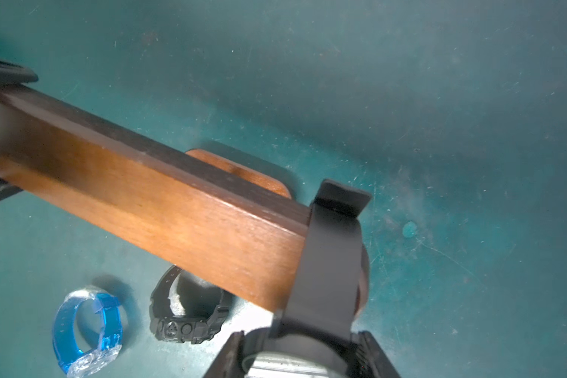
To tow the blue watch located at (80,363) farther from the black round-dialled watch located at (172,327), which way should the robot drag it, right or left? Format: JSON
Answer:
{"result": "left"}
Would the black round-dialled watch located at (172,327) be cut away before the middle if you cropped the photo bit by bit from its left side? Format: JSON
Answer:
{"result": "yes"}
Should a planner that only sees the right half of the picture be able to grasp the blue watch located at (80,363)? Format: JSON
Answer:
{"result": "no"}
